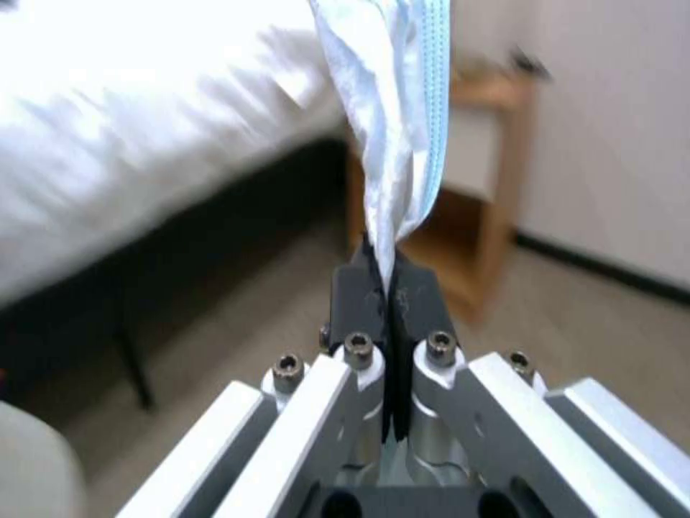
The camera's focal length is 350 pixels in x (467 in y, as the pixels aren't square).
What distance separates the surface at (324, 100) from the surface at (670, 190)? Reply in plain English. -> Close to 87.2 centimeters.
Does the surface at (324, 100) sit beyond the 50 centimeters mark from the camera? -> Yes
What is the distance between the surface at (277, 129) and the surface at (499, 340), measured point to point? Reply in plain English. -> 65.0 centimeters or so.
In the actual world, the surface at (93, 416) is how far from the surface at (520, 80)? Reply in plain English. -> Around 110.4 centimeters, point to point.
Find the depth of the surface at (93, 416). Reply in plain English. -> Maybe 75.0 centimeters.
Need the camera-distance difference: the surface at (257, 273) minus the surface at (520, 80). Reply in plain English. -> It's 29.9 centimeters farther away.
